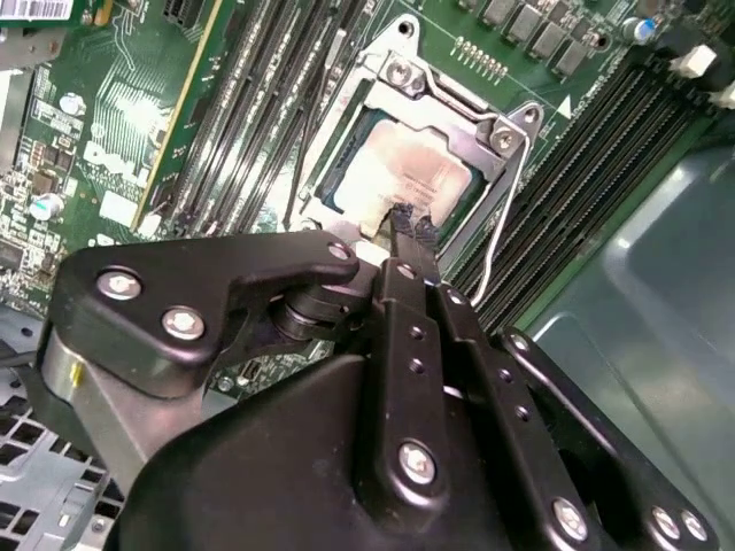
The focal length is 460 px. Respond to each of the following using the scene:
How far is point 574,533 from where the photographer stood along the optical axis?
0.206ft

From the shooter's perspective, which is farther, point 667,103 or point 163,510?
point 667,103

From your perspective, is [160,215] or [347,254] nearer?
[347,254]

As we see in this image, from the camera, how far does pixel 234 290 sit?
86mm

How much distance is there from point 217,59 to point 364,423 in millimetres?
128

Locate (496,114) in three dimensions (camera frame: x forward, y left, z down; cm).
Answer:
(16.6, -4.8, -5.8)

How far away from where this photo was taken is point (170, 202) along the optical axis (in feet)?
0.58

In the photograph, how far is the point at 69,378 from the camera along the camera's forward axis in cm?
7.1

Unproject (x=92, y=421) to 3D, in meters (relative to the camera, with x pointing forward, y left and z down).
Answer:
(0.068, 0.041, 0.023)

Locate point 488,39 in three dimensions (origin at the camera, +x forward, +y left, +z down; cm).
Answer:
(15.7, -4.3, -8.1)

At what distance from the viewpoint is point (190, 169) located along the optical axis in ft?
0.57

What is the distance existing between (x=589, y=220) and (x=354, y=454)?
0.16 metres

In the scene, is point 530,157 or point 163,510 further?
point 530,157

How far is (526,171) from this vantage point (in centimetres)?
18.0

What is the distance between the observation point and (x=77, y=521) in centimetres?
19.8

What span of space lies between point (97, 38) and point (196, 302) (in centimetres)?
13.5

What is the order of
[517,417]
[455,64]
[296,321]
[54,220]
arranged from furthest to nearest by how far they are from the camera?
[54,220]
[455,64]
[296,321]
[517,417]

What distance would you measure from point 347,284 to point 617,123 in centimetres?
12.8

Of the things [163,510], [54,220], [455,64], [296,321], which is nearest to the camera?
[163,510]

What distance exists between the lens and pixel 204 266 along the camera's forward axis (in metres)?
0.08

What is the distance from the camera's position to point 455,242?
0.19 meters

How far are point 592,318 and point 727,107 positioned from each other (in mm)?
88

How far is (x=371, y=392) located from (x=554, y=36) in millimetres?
139
